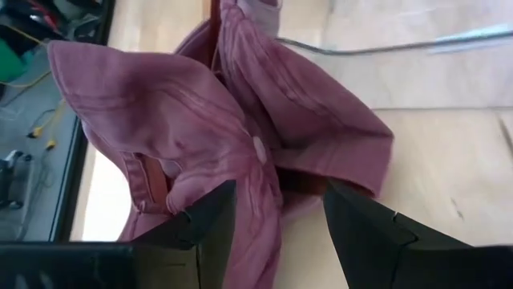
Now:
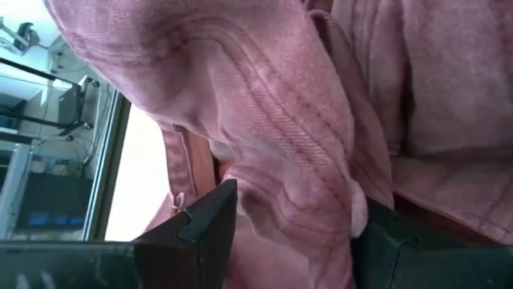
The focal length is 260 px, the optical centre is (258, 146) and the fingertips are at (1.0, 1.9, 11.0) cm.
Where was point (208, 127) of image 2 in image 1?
[161, 149]
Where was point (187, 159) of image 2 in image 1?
[146, 179]
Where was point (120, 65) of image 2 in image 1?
[103, 110]
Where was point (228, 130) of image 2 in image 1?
[180, 139]
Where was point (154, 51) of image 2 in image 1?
[126, 99]
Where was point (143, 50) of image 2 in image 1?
[120, 99]
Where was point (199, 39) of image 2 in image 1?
[152, 91]
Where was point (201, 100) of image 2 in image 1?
[155, 131]
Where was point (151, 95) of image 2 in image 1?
[121, 128]
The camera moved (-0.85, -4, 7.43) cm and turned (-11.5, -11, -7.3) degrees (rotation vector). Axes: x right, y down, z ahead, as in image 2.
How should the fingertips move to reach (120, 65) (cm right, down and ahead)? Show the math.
Match in image 1: (103, 110)
Lens distortion: small
Corrected for the turn = (103, 110) rotated by (11.5, 11, 7.3) degrees = (167, 44)
Shift in x = 167 - 120 = 47 px
Pixels from centre = 167 - 258 = -91 px
Depth = (focal length * move right - pixels from centre * move ahead) / shift = (260 * (-0.85) - (-91) * 7.43) / 47 = (-221 - (-676.13)) / 47 = 455.13 / 47 = 9.7 cm
Right of the camera = (x - centre x) * depth / focal length = (120 - 258) * 9.7 / 260 = -5.1 cm
Down from the camera = (y - centre y) * depth / focal length = (65 - 146) * 9.7 / 260 = -3.0 cm
From the fingertips = (right, down, depth) - fingertips = (-5.1, -3.0, 9.7) - (1.0, 1.9, 11.0) = (-6.1, -4.9, -1.3) cm
Between the fingers? no
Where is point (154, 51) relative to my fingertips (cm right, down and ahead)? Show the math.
Match in image 1: (126, 99)
Lens distortion: small
Corrected for the turn = (126, 99) rotated by (11.5, 11, 7.3) degrees = (188, 35)
Shift in x = 188 - 154 = 34 px
Pixels from centre = 188 - 258 = -70 px
Depth = (focal length * move right - pixels from centre * move ahead) / shift = (260 * (-0.85) - (-70) * 7.43) / 34 = (-221 - (-520.1)) / 34 = 299.1 / 34 = 8.8 cm
Right of the camera = (x - centre x) * depth / focal length = (154 - 258) * 8.8 / 260 = -3.5 cm
Down from the camera = (y - centre y) * depth / focal length = (51 - 146) * 8.8 / 260 = -3.2 cm
From the fingertips = (right, down, depth) - fingertips = (-3.5, -3.2, 8.8) - (1.0, 1.9, 11.0) = (-4.5, -5.1, -2.2) cm
Between the fingers? no
